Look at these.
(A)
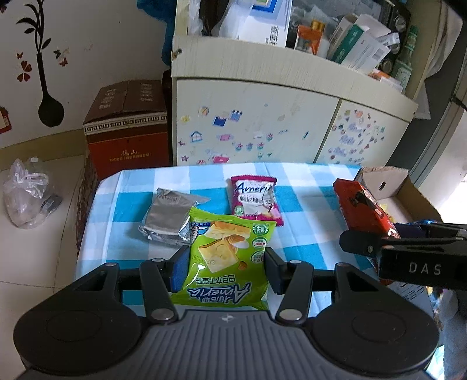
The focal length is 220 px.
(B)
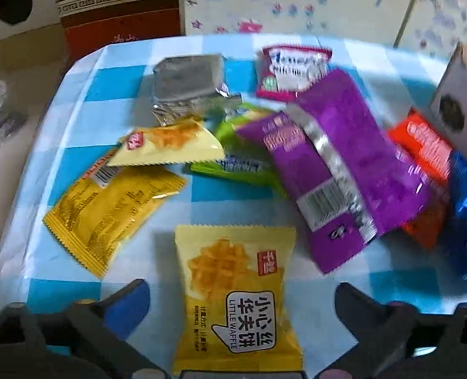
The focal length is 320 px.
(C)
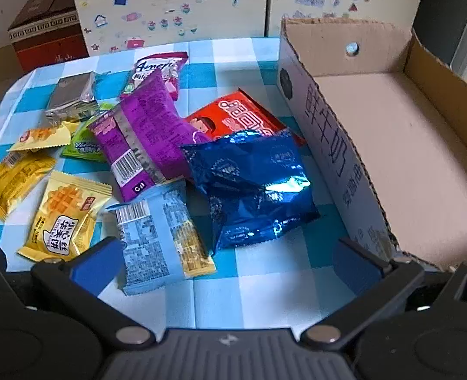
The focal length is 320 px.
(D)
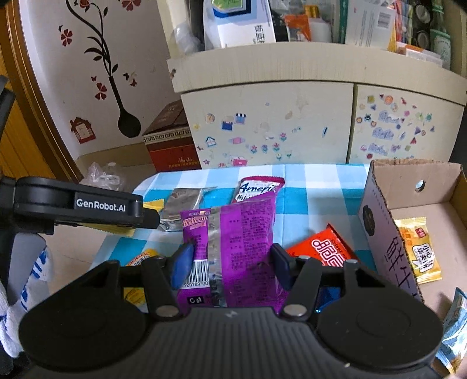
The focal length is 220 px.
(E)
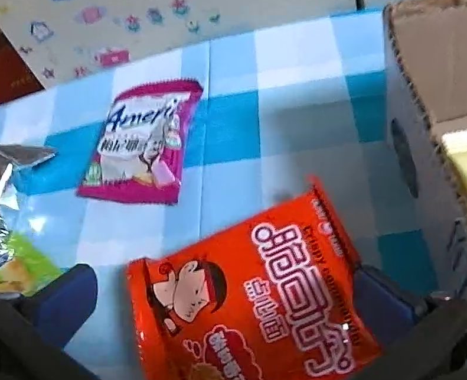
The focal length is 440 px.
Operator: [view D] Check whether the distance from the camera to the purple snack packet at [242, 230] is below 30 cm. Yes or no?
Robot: Yes
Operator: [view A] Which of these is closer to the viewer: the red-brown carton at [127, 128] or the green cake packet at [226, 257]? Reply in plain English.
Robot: Closer: the green cake packet
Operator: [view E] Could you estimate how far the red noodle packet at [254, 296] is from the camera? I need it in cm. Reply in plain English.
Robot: Maybe 17.2 cm.
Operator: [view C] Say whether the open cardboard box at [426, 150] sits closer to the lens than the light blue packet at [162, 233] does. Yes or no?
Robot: No
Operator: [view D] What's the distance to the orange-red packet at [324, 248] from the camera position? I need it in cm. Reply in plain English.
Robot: I'd estimate 20.1 cm.
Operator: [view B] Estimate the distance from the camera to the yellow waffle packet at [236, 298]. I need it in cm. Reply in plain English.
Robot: Looks like 15.9 cm.
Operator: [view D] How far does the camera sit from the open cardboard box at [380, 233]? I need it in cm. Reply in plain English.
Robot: I'd say 18.9 cm.
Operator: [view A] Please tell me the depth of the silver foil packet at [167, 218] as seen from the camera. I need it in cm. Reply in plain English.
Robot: The silver foil packet at [167, 218] sits about 24.5 cm away.
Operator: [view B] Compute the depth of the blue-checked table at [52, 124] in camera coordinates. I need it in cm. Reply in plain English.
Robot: The blue-checked table at [52, 124] sits about 25.2 cm away.
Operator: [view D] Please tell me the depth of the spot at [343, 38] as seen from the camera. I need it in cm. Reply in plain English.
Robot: 21.6 cm.
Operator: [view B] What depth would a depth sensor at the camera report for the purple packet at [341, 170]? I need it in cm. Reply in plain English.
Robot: 17.7 cm or so.
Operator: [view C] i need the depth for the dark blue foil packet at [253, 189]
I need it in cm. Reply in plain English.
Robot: Maybe 22.0 cm.
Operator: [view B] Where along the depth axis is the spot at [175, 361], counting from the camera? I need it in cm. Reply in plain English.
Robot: Its depth is about 14.3 cm.
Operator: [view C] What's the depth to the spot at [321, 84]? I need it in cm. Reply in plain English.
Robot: Depth: 35.3 cm.
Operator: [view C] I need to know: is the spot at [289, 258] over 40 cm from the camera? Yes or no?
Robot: No
